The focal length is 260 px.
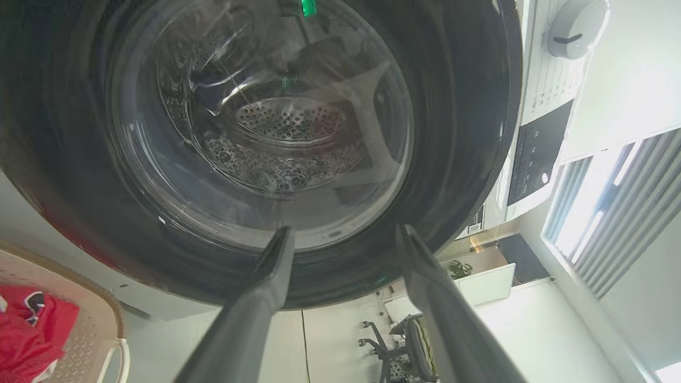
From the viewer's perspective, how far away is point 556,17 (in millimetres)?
264

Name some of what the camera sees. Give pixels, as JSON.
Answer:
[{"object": "steel drum", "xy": [287, 123]}, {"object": "door", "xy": [457, 133]}]
